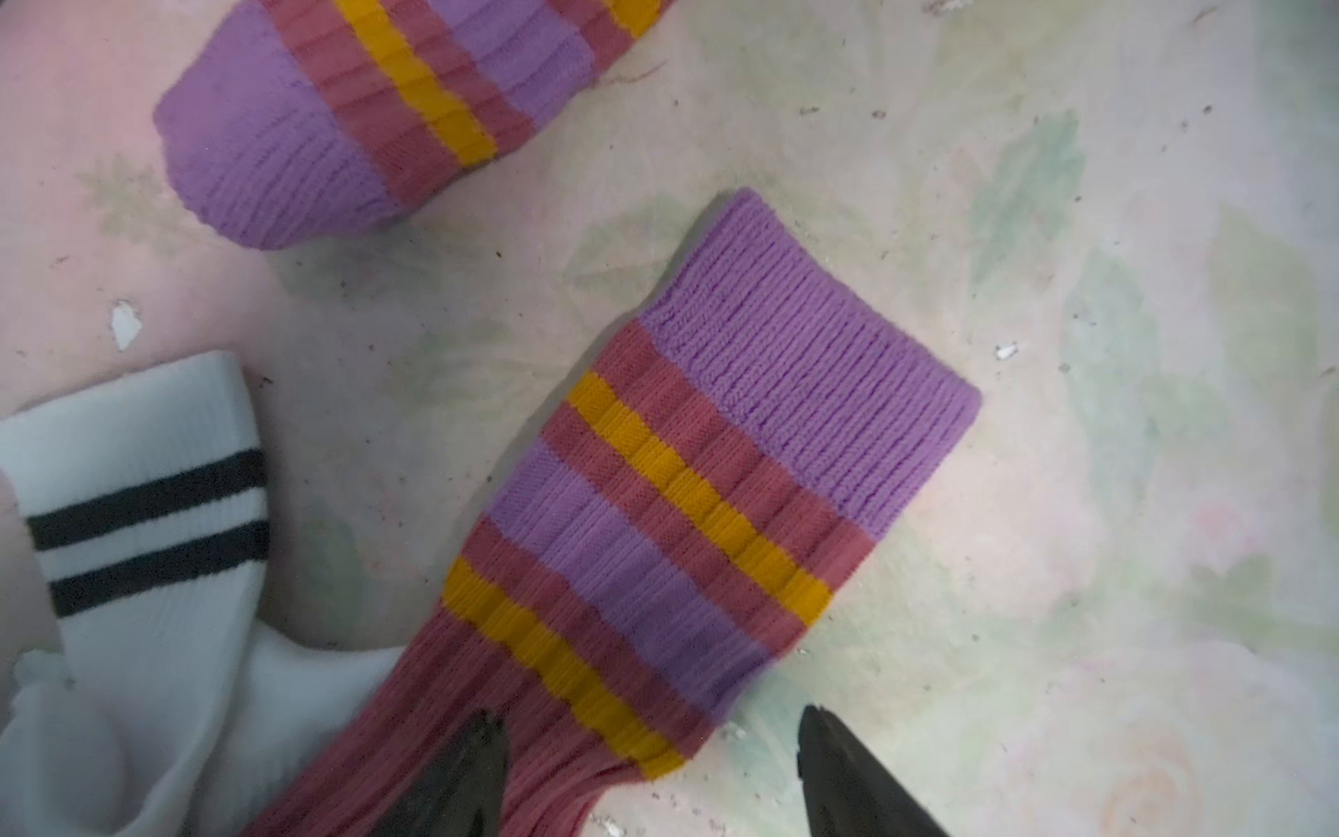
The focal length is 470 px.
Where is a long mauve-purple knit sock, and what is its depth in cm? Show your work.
Pixel: (725, 472)
Edge pixels: (489, 505), (734, 702)
Size in the image = √((734 - 489)² + (702 - 505)²) = 314 px
True size ≈ 7.2 cm
Distance from the camera = focal length · true size / size in the image = 470 · 7.2 / 314 = 10.8 cm
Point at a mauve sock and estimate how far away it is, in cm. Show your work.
Pixel: (695, 522)
Edge pixels: (487, 505), (733, 702)
Size in the image = √((733 - 487)² + (702 - 505)²) = 315 px
True size ≈ 7.3 cm
Distance from the camera = focal length · true size / size in the image = 470 · 7.3 / 315 = 10.9 cm
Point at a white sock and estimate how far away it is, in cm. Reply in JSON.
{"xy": [151, 522], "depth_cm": 12.4}
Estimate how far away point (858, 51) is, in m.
0.111
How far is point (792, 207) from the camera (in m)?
0.114
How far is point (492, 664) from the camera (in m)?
0.111
